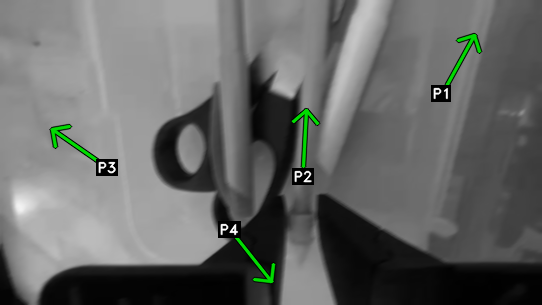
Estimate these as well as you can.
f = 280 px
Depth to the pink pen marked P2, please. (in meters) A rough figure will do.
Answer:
approx. 0.09m
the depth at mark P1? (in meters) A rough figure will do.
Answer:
approx. 0.08m
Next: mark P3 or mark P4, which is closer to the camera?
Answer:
mark P4
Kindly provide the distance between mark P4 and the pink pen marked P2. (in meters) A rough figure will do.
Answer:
approx. 0.05m
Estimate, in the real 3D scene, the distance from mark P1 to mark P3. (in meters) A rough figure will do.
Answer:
approx. 0.27m
